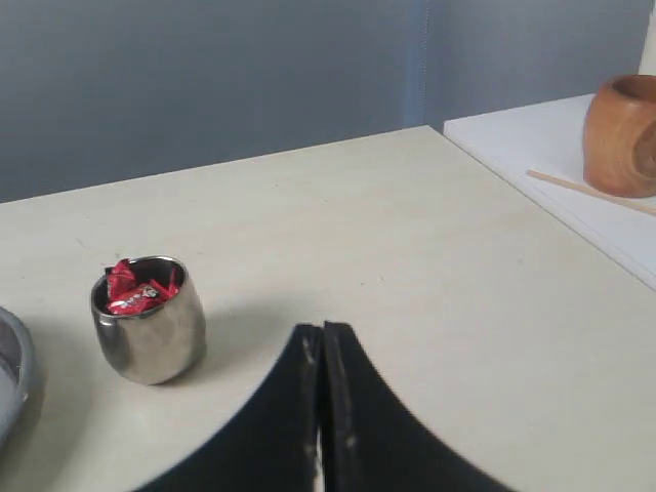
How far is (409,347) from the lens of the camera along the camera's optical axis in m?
0.391

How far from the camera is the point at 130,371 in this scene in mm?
359

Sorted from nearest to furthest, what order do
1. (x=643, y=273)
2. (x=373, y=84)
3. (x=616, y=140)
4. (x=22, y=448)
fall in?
(x=22, y=448), (x=643, y=273), (x=616, y=140), (x=373, y=84)

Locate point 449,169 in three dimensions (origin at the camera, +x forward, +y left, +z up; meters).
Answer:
(0.629, -0.153, 0.069)

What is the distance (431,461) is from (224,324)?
37.5cm

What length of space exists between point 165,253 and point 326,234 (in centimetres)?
16.5

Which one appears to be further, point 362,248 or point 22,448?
point 362,248

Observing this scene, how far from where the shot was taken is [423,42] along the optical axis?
36.78 inches

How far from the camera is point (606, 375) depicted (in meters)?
0.358

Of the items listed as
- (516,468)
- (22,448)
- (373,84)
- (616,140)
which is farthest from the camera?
(373,84)

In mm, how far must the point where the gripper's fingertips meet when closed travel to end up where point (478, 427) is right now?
253

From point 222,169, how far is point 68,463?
16.33 inches

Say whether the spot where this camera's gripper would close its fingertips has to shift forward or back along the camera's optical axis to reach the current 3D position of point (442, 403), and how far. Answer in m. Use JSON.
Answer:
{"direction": "forward", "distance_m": 0.228}

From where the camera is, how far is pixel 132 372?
1.176 feet

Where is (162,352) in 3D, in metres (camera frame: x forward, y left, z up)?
(0.354, 0.114, -0.088)

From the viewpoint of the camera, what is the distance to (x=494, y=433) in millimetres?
327

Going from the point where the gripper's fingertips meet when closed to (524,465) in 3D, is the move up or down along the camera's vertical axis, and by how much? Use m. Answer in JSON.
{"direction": "down", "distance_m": 0.113}

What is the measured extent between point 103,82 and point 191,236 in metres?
0.440

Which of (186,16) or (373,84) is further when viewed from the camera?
(373,84)

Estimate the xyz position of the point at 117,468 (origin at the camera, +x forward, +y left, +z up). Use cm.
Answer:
(32.2, 13.2, -15.4)

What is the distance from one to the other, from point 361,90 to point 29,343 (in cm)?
72.7

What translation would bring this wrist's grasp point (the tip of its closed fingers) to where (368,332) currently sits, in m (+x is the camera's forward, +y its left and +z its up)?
(0.287, -0.034, -0.055)

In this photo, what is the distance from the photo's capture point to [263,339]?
1.335 ft

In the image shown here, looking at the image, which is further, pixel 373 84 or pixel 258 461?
pixel 373 84

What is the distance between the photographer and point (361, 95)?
95.2 centimetres

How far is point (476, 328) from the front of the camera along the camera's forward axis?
0.404 meters

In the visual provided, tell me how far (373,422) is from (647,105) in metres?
0.499
